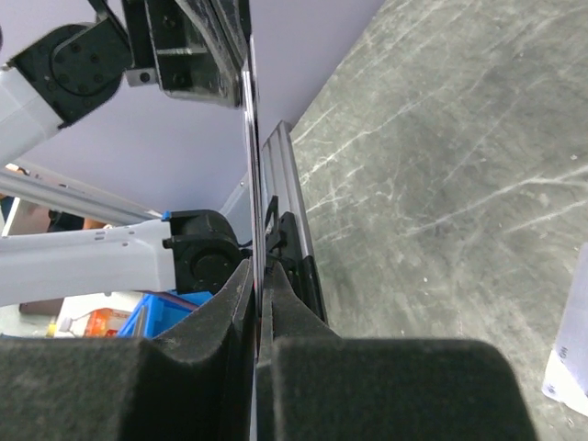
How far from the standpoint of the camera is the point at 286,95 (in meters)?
0.613

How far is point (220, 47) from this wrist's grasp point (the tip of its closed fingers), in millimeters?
103

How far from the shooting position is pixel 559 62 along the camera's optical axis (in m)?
0.274

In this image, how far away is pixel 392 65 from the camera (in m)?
0.441

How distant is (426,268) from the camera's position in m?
0.314

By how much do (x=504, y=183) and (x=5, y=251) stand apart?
408 mm

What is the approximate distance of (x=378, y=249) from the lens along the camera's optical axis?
36.6 cm

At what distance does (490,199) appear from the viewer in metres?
0.286

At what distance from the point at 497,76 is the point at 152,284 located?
34.9 centimetres

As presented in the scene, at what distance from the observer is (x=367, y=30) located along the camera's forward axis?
511 millimetres

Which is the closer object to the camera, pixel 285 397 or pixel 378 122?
pixel 285 397

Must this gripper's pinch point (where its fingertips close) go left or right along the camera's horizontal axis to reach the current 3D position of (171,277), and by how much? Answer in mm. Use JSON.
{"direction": "left", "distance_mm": 106}

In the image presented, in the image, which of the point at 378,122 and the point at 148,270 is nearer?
the point at 148,270

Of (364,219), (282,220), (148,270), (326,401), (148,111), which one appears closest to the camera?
(326,401)

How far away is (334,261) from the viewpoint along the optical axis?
41.7 cm

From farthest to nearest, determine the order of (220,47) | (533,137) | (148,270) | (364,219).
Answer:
(364,219), (148,270), (533,137), (220,47)

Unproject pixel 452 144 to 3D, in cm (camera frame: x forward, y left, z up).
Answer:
(33.2, -13.0, 6.2)

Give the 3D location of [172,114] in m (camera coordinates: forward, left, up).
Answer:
(0.615, 0.191, 0.166)

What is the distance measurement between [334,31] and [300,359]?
1.911 feet

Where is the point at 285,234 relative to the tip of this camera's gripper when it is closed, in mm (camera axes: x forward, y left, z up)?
(353, 0, 0)

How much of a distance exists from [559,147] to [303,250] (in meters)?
0.278

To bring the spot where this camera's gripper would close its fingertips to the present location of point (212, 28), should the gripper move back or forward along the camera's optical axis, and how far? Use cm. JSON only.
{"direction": "forward", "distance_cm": 3.3}

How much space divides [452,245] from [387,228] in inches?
2.95

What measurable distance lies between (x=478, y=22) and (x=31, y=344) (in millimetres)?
409

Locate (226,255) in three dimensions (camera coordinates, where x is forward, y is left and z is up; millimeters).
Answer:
(391, 67, -35)

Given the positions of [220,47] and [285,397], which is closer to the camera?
[285,397]

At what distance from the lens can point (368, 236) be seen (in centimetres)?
38.5
